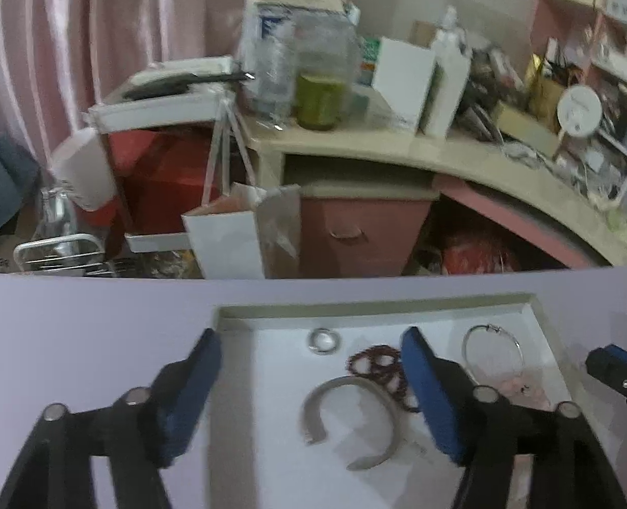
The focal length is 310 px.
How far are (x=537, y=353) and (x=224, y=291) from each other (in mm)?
300

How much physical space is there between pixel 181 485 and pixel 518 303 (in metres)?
0.327

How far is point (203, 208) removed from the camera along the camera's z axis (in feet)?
1.544

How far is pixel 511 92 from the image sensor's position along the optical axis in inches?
28.93

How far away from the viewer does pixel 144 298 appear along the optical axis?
0.234 metres

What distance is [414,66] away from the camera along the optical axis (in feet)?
1.645

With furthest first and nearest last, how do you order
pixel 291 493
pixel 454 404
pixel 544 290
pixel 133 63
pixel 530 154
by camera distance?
1. pixel 530 154
2. pixel 133 63
3. pixel 544 290
4. pixel 291 493
5. pixel 454 404

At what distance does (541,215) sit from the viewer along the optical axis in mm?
574

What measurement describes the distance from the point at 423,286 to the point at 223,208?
33.2 cm

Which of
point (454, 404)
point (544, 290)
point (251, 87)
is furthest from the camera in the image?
point (251, 87)

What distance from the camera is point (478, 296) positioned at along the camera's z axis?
0.253m

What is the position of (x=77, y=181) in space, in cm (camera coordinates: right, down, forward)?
(-33.8, -10.6, 34.6)

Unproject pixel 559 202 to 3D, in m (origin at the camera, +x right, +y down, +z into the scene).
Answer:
(0.553, -0.119, 0.538)

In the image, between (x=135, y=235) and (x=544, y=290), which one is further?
(x=135, y=235)

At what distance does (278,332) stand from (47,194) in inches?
24.48

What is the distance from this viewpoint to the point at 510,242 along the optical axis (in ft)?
2.770

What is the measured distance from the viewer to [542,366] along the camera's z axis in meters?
0.226

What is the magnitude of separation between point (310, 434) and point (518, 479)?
16.8 centimetres

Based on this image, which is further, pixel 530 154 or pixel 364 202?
pixel 530 154

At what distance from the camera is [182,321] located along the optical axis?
8.90 inches

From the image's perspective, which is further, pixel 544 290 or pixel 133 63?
pixel 133 63

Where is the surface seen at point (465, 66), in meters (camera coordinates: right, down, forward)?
(0.309, -0.384, 0.500)

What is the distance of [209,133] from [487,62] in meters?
0.795
